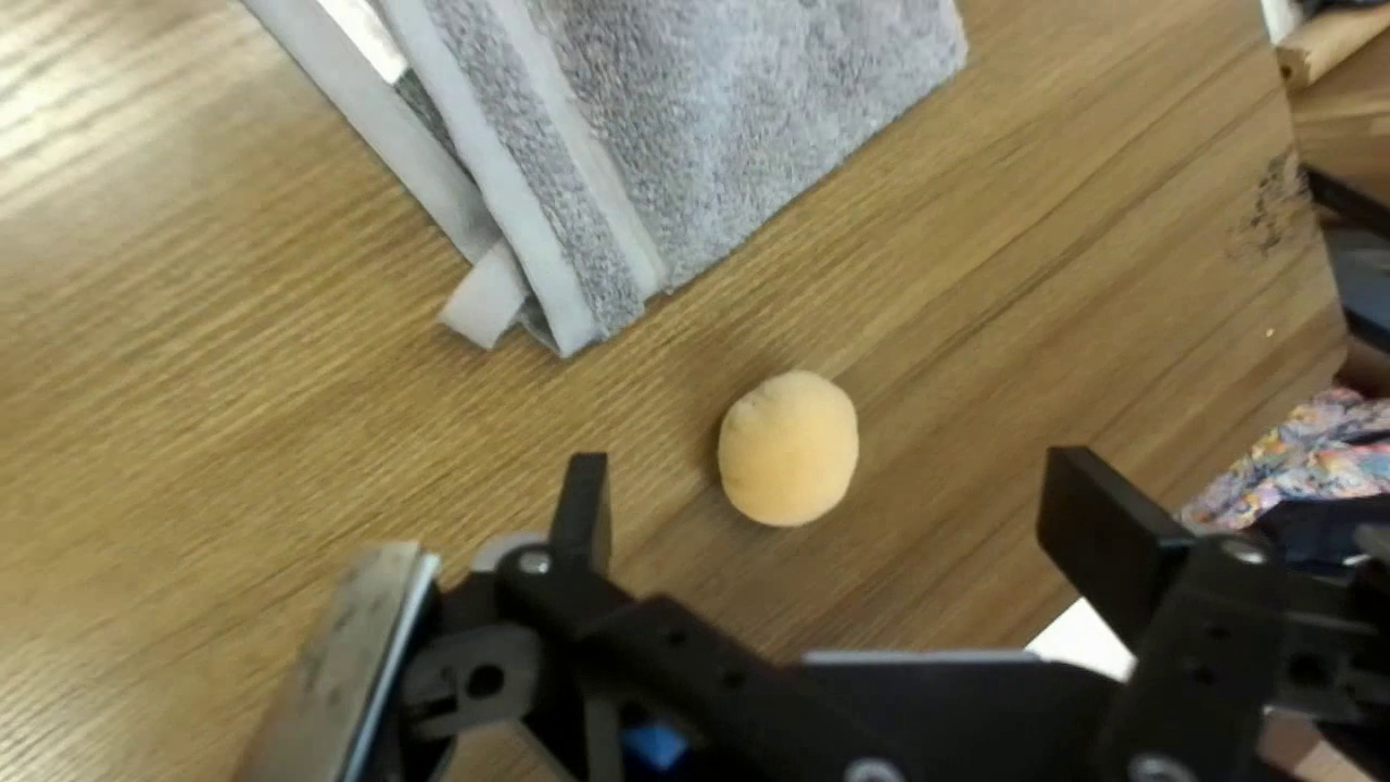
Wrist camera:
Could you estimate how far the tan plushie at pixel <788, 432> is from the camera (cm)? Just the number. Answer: 25.9
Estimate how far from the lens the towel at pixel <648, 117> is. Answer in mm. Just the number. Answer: 220
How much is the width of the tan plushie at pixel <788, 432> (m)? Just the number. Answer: 0.047
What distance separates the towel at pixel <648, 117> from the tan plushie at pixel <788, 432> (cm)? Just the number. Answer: 10.6
